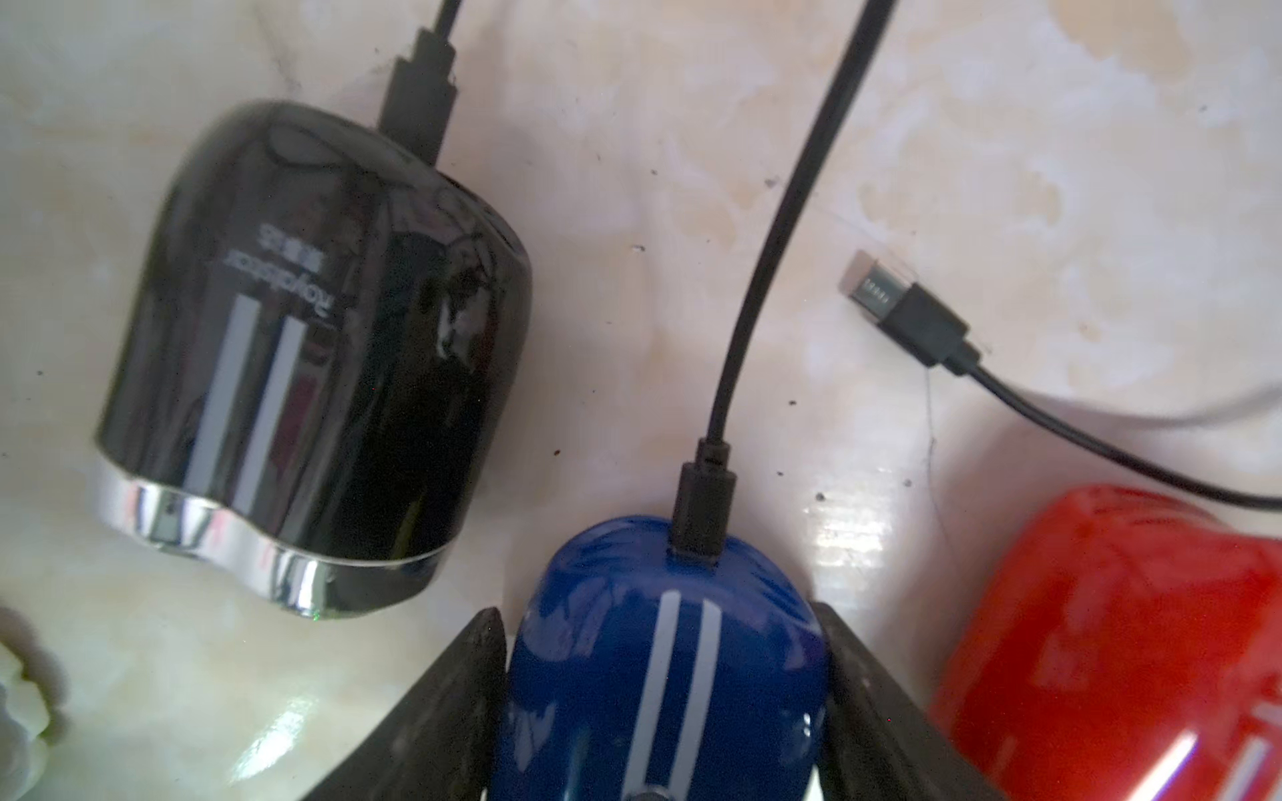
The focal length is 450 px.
Q1. how long the connector at [897, 302] in real life
Roughly is fine. Use a full sentence.
A1. Measured along its longest side, the connector at [897, 302] is about 3 centimeters.

